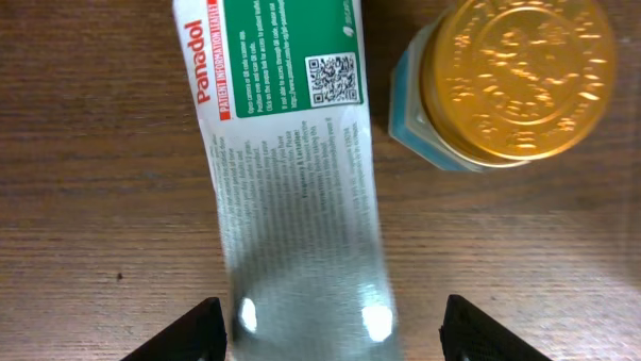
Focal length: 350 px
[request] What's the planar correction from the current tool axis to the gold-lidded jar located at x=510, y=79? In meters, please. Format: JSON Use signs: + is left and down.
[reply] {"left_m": -0.037, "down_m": -0.062}
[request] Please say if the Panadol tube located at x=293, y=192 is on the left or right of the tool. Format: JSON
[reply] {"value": "left"}
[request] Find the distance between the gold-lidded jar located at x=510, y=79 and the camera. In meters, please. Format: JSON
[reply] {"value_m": 0.070}
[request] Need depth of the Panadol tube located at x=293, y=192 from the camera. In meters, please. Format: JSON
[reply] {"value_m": 0.090}
